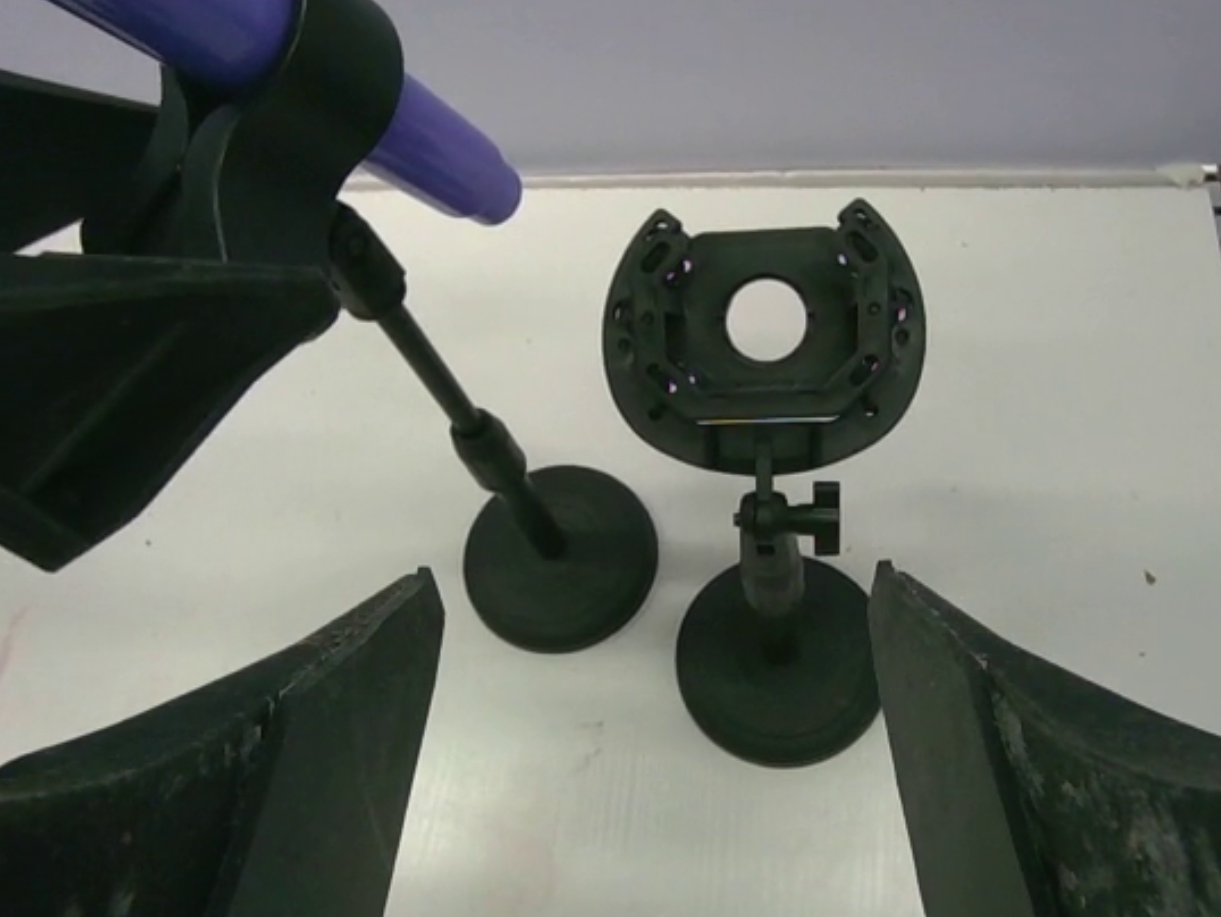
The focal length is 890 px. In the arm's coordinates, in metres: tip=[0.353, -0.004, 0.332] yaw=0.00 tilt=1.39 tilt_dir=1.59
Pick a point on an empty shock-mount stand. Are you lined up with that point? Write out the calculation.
Empty shock-mount stand: at (761, 337)
Going straight down, the gripper lands at: (760, 843)
Error right in the picture ≈ 0.016 m
Error up in the picture ≈ 0.295 m
Picture right, in the arm's axes = (cos(yaw), sin(yaw)) = (cos(0.00), sin(0.00)) = (1.000, 0.000)
Picture up, in the arm's axes = (-sin(yaw), cos(yaw)) = (0.000, 1.000)
Move = error right × picture right + error up × picture up = 0.016 × (1.000, 0.000) + 0.295 × (0.000, 1.000) = (0.016, 0.295) m
Target = tip + move = (0.353, -0.004) + (0.016, 0.295) = (0.369, 0.291) m
Length of the move = √(0.016² + 0.295²) = 0.295 m
Lined up (within 0.02 m)? 0.295 ≥ 0.02, so no
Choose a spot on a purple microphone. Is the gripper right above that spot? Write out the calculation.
Purple microphone: at (212, 5)
Going straight down, the gripper lands at: (760, 843)
Error right in the picture ≈ -0.097 m
Error up in the picture ≈ 0.134 m
Picture right, in the arm's axes = (cos(yaw), sin(yaw)) = (cos(0.00), sin(0.00)) = (1.000, 0.000)
Picture up, in the arm's axes = (-sin(yaw), cos(yaw)) = (0.000, 1.000)
Move = error right × picture right + error up × picture up = -0.097 × (1.000, 0.000) + 0.134 × (0.000, 1.000) = (-0.097, 0.134) m
Target = tip + move = (0.353, -0.004) + (-0.097, 0.134) = (0.256, 0.130) m
Length of the move = √((-0.097)² + 0.134²) = 0.165 m
Lined up (within 0.02 m)? 0.165 ≥ 0.02, so no
